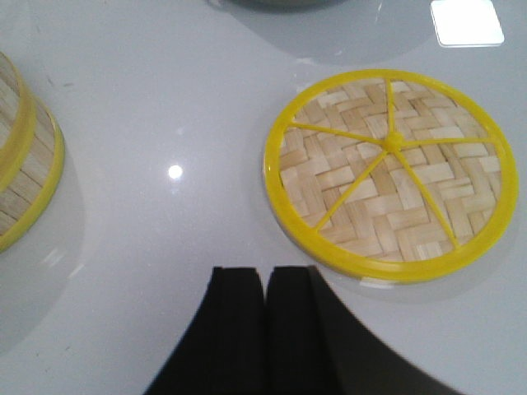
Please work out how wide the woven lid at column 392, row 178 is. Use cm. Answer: 21.5 centimeters, roughly.
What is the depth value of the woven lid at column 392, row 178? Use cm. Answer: Approximately 33.7 centimeters.
